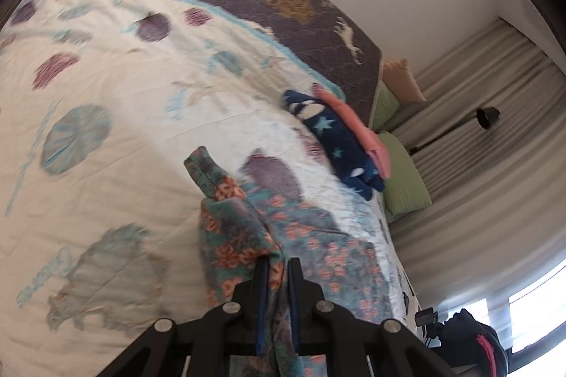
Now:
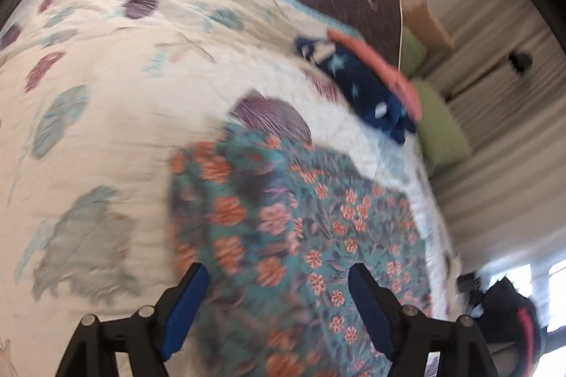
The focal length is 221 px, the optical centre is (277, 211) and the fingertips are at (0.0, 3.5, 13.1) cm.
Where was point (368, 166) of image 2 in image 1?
[345, 221]
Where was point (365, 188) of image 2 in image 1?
[343, 240]
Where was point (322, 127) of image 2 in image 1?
[310, 187]
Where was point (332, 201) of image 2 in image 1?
[320, 252]
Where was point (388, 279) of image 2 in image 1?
[361, 313]
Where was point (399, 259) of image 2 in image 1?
[369, 298]
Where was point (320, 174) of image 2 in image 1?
[311, 229]
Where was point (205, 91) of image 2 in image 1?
[219, 143]
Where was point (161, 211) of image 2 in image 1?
[192, 254]
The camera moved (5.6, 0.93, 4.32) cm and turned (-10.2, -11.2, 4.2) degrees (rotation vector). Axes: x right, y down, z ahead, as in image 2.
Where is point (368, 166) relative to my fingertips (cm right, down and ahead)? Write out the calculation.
Match in image 1: (345, 221)
Lens distortion: too large to triangulate
Estimated depth ~ 32.2 cm
Right of the camera ~ 14.3 cm
Down from the camera ~ -7.1 cm
From the fingertips = (right, down, depth) - fingertips = (14.3, -7.1, 32.2) - (0.0, 3.5, 13.1) = (14.3, -10.6, 19.1) cm
Between the fingers? no
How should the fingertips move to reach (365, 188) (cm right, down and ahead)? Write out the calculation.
Match in image 1: (343, 240)
Lens distortion: too large to triangulate
Estimated depth ~ 27.6 cm
Right of the camera ~ 11.7 cm
Down from the camera ~ -3.1 cm
From the fingertips = (right, down, depth) - fingertips = (11.7, -3.1, 27.6) - (0.0, 3.5, 13.1) = (11.7, -6.6, 14.5) cm
Between the fingers? no
